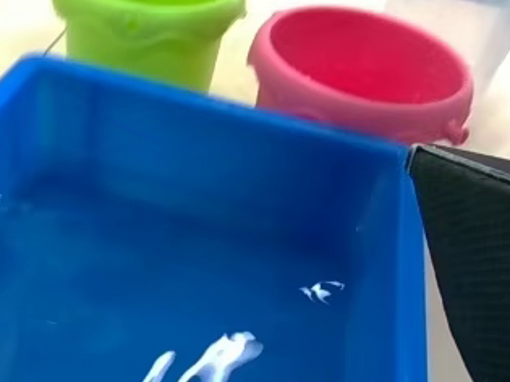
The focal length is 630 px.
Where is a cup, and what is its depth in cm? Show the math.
Position in the image: (157, 28)
Opposite edges: (67, 47), (243, 11)
Span in the image = √((243 − 67)² + (47 − 11)²) = 180 px
Physical span ≈ 10.0 cm
Depth = focal length × physical span ÷ span in the image = 630 × 10.0 ÷ 180 = 35.0 cm
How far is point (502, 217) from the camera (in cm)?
7.5
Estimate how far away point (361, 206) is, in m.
0.292
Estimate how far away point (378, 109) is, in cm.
28.5
